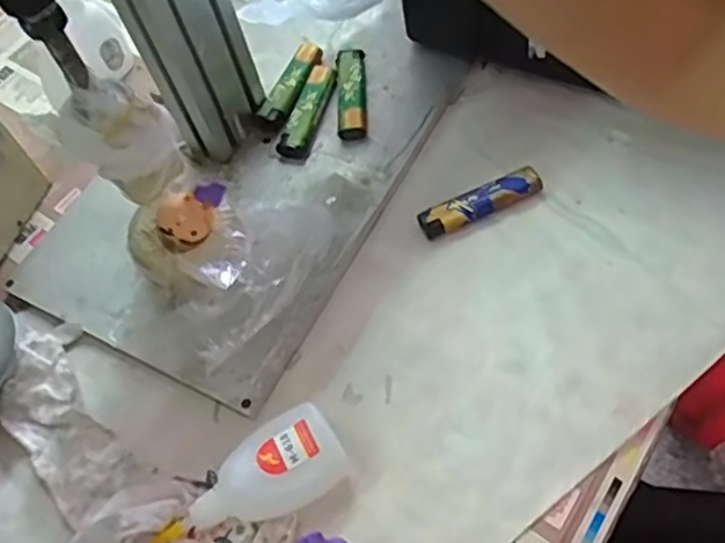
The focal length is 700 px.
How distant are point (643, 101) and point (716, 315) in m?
0.17

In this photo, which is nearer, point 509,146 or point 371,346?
point 371,346

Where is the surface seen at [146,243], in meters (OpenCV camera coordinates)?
(-0.125, -0.016, 0.407)

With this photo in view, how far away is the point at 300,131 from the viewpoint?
479 mm

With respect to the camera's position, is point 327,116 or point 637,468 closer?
point 637,468

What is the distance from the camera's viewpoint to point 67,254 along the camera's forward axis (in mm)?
469

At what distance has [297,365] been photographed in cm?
41.1

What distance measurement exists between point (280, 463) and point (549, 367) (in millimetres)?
155

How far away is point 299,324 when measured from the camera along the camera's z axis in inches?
16.46

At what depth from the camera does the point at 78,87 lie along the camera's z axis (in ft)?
0.98

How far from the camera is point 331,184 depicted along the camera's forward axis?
468mm

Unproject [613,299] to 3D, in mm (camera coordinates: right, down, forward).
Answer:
(144, 16, 404)

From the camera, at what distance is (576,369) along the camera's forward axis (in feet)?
1.28

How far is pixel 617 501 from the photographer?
35.9cm

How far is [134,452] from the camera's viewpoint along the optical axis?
1.310 ft

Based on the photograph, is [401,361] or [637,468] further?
[401,361]

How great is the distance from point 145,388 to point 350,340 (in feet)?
0.41

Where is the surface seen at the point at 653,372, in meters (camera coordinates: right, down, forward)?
(0.157, 0.054, 0.381)

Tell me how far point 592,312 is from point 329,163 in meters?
0.20

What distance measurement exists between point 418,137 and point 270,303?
175 millimetres

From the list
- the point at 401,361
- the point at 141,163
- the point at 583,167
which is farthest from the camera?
the point at 583,167

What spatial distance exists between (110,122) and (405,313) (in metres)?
0.20

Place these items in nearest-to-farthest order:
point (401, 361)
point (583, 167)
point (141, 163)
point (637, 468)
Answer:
point (141, 163)
point (637, 468)
point (401, 361)
point (583, 167)
